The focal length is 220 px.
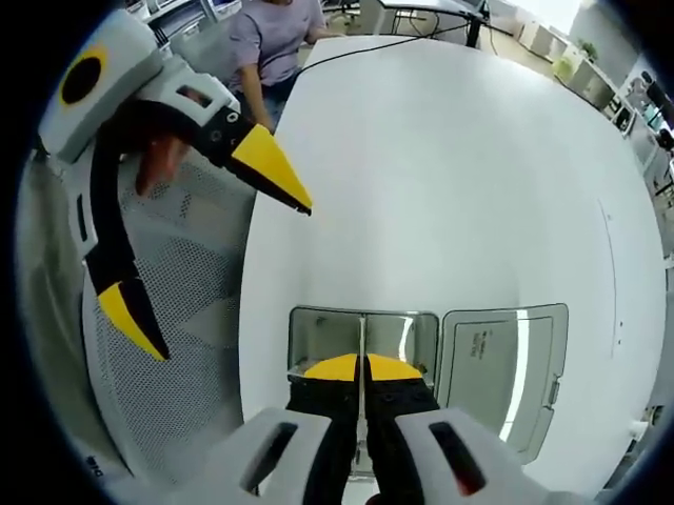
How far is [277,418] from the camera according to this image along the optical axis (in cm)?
5.1

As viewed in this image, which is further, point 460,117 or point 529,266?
point 460,117

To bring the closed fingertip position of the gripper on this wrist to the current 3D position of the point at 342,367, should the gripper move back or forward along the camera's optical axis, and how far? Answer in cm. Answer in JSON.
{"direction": "back", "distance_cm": 3.8}

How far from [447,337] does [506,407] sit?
3.69 inches

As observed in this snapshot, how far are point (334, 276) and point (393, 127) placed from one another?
0.207 m

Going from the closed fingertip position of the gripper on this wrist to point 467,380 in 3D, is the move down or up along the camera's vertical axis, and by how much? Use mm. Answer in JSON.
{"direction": "down", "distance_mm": 47}

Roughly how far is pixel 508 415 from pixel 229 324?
0.311m

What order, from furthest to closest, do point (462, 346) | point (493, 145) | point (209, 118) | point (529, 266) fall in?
point (493, 145)
point (529, 266)
point (462, 346)
point (209, 118)

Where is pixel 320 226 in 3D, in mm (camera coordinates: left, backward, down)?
(35, -230, -31)

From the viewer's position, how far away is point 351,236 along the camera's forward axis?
0.225 metres

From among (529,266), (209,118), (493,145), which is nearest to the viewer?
(209,118)

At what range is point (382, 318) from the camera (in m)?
0.201

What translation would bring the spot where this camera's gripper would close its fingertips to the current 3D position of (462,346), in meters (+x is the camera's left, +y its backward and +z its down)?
(-0.077, -0.026, 0.018)

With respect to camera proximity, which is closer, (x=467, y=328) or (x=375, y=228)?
(x=467, y=328)

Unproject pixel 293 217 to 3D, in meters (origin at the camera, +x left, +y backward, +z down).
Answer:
(0.067, -0.236, -0.043)

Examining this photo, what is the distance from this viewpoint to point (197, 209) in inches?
7.50

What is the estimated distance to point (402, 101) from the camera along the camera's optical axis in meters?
0.269

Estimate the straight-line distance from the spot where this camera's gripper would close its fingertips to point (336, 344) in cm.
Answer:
8.2

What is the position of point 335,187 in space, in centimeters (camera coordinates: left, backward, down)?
(2.1, -24.0, -7.7)

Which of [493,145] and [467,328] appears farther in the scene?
[493,145]

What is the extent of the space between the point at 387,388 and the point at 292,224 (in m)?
0.199

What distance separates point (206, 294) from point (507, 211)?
36.1 centimetres

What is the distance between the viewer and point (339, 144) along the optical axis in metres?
0.255

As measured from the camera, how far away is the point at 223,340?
22.1 cm

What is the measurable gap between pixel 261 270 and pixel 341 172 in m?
0.143

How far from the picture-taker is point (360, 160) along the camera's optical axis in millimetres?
246

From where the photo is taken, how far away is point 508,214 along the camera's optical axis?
216mm
